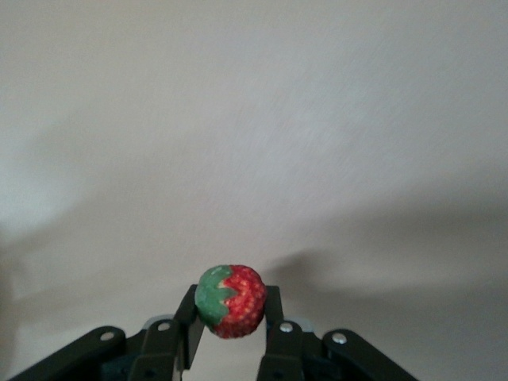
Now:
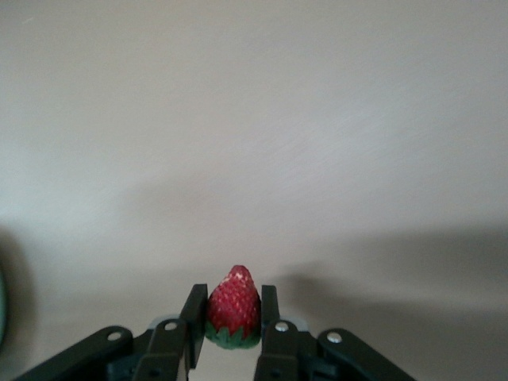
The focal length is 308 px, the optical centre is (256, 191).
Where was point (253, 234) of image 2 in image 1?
[235, 149]
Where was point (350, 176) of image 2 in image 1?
[326, 61]
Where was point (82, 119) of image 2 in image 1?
[36, 76]
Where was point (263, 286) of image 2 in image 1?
on the gripper
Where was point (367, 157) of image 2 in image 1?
[340, 37]
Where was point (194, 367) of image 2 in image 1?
on the gripper
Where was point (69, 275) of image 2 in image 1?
[46, 248]
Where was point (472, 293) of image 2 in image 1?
[470, 150]
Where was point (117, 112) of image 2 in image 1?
[72, 58]
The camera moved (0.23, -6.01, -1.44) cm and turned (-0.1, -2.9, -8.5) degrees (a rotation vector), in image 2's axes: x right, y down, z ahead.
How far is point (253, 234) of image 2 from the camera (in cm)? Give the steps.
In image 1: (235, 149)
Lens distortion: small
Without the rotation = (235, 149) rotated by (0.1, 2.9, 8.5) degrees = (257, 147)
Parallax in y = 147 - 234 = -87 px
Pixels from centre = 147 - 191 = -44 px
Depth = (focal length × move down - pixels from centre × move ahead) / parallax = (308 × (-6.01) - (-44) × (-1.44)) / (-87) = (-1851.08 - 63.36) / (-87) = -1914.44 / (-87) = 22.0 cm
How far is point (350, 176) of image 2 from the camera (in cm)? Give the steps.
In image 1: (326, 61)
Lens distortion: small
Without the rotation = (326, 61) rotated by (0.1, 2.9, 8.5) degrees = (361, 72)
Parallax in y = 72 - 176 = -104 px
Pixels from centre = 72 - 191 = -119 px
Depth = (focal length × move down - pixels from centre × move ahead) / parallax = (308 × (-6.01) - (-119) × (-1.44)) / (-104) = (-1851.08 - 171.36) / (-104) = -2022.44 / (-104) = 19.4 cm
